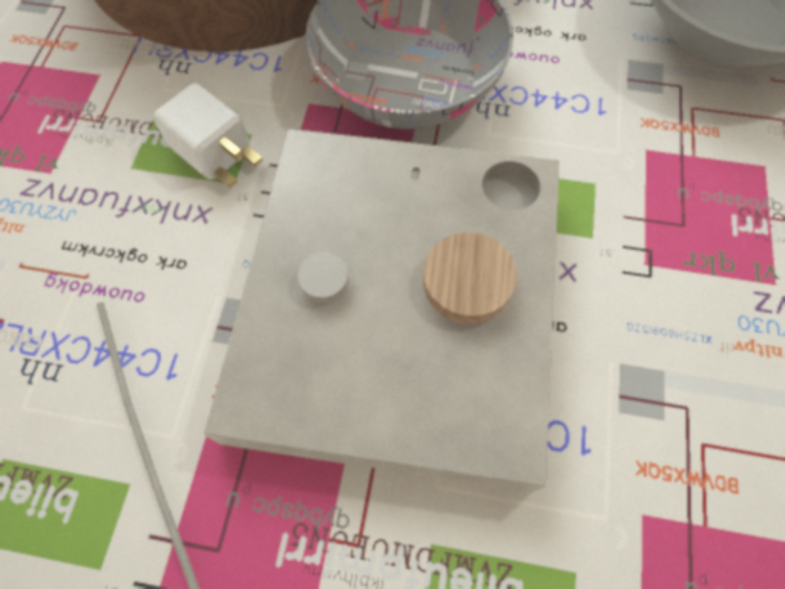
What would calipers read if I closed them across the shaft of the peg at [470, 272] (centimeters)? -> 4.8 centimeters
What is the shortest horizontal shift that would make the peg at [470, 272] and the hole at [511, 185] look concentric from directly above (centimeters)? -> 6.8 centimeters
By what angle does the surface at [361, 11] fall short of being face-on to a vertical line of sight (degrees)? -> 57°
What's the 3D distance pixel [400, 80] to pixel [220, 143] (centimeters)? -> 13.4 centimeters
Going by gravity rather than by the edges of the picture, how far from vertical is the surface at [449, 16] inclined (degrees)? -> 37°
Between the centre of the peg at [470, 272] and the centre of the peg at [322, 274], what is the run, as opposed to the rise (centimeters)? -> 7.7 centimeters
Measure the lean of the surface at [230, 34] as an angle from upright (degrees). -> 4°
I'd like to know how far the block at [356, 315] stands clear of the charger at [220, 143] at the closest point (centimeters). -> 1.9 centimeters
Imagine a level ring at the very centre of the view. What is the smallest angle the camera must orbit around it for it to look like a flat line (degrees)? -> 66°
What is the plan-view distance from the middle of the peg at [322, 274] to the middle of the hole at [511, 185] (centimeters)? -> 12.2 centimeters
